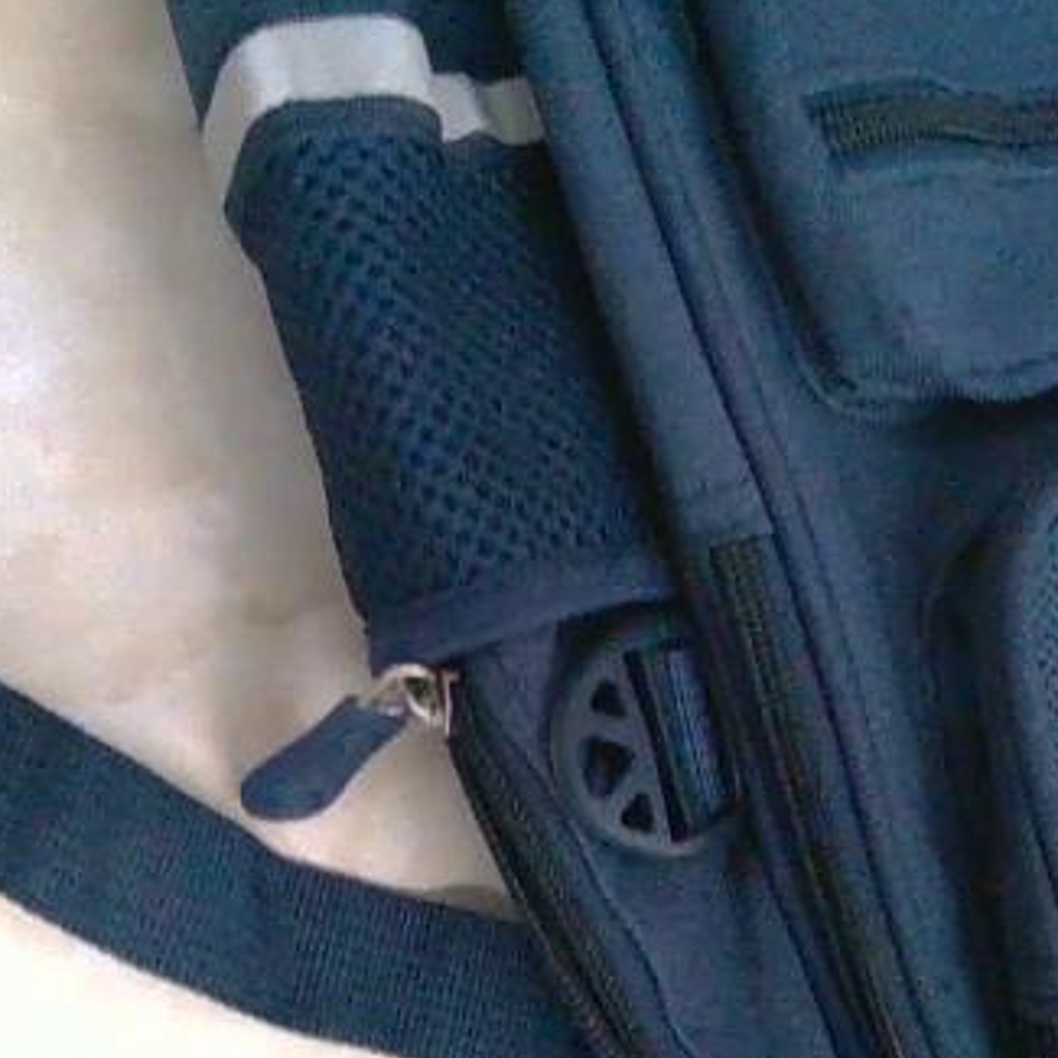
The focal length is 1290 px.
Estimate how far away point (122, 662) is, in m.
0.185
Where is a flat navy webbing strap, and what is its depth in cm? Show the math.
Position in the image: (47, 838)
Edges: (65, 928), (147, 769)
Size in pixels = √((147 - 65)² + (928 - 769)²) = 179 px
Real size ≈ 2.4 cm
Depth = focal length × real size / size in pixels = 1290 × 2.4 / 179 = 17.3 cm
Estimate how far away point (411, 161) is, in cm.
16.0
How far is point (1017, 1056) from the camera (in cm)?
17.1
